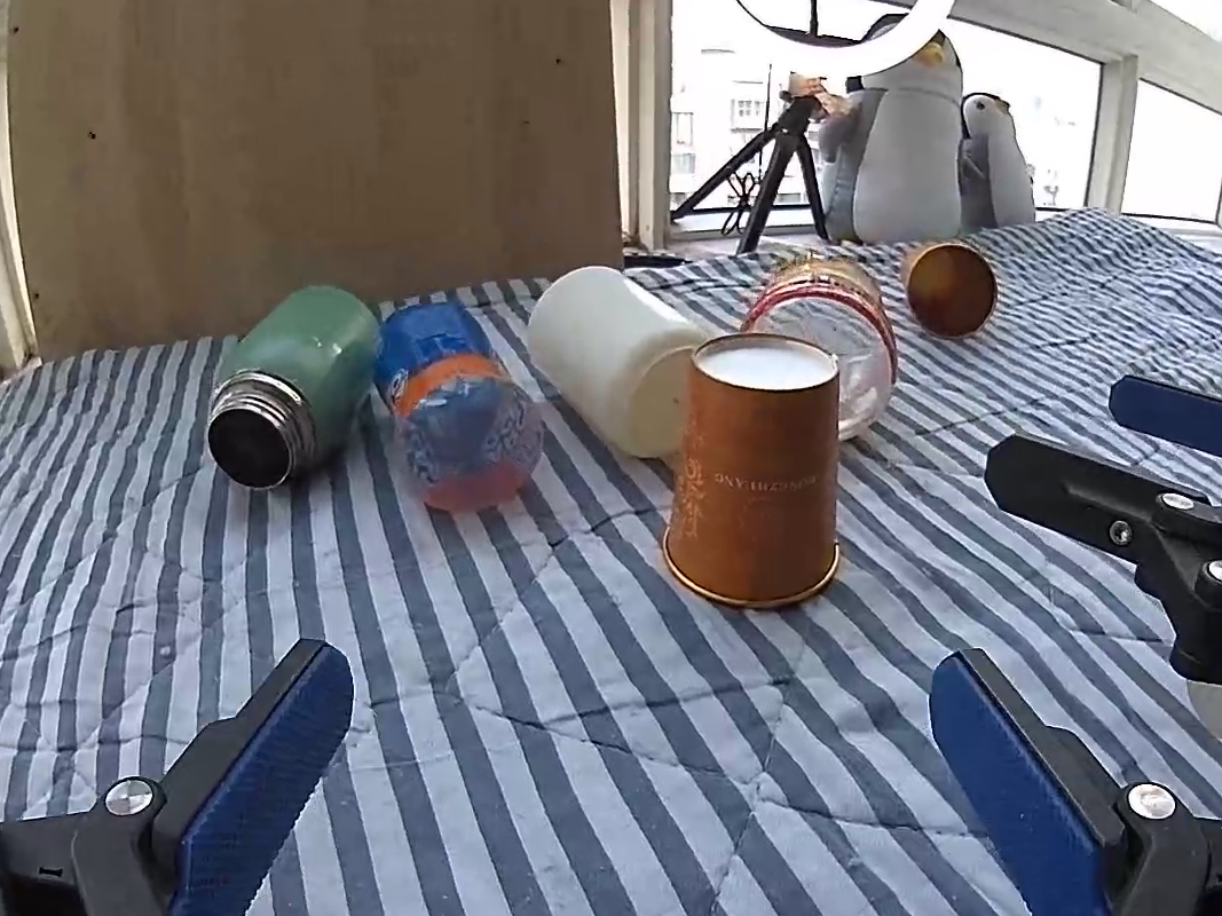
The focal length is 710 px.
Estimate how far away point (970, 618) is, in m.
0.24
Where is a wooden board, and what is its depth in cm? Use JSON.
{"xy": [355, 78], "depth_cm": 48.0}
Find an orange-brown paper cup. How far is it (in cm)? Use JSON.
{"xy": [750, 538], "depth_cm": 23.7}
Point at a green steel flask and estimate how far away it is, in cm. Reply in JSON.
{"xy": [292, 388], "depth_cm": 29.8}
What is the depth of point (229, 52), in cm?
43.1
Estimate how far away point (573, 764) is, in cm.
19.0
